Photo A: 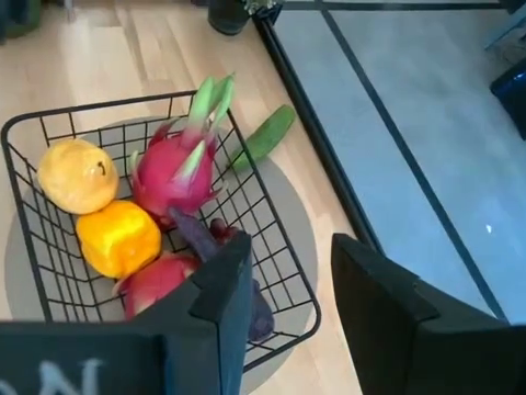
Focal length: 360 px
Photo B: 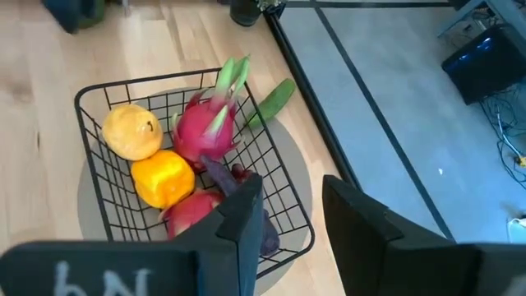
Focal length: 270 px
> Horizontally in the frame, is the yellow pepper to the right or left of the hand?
Left
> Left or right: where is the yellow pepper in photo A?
Left
